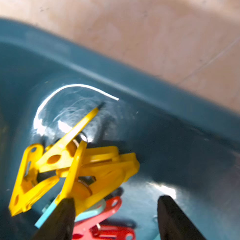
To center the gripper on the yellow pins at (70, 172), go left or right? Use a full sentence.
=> Compared with the jaws, the yellow pins at (70, 172) is off to the left.
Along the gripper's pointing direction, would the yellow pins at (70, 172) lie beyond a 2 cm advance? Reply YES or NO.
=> NO
